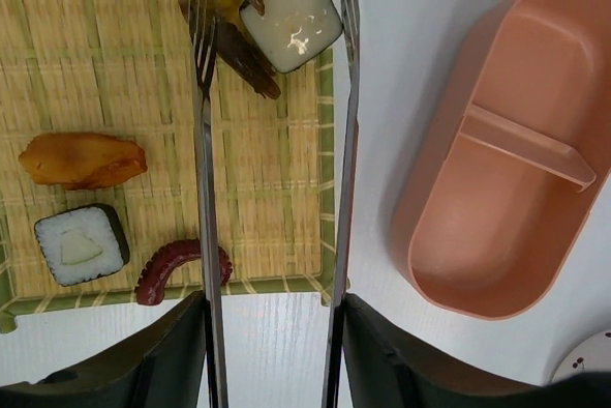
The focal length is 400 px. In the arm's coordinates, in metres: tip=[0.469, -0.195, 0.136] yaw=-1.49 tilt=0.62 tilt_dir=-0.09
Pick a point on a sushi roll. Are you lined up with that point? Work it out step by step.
Sushi roll: pixel (81, 240)
Where the gripper would land if lowered straight down: (257, 237)
Offset right in the picture ≈ -0.101 m
Offset up in the picture ≈ 0.004 m
Picture right, in the arm's axes = (cos(yaw), sin(yaw)) = (cos(-1.49), sin(-1.49)) = (0.081, -0.997)
Picture up, in the arm's axes = (-sin(yaw), cos(yaw)) = (0.997, 0.081)
Move = offset right · picture right + offset up · picture up = -0.101 · (0.081, -0.997) + 0.004 · (0.997, 0.081) = (-0.004, 0.101) m
Target = tip + move = (0.469, -0.195) + (-0.004, 0.101) = (0.465, -0.094) m
Distance to move = √((-0.004)² + 0.101²) = 0.101 m
Lined up (within 0.02 m)? 0.101 ≥ 0.02, so no
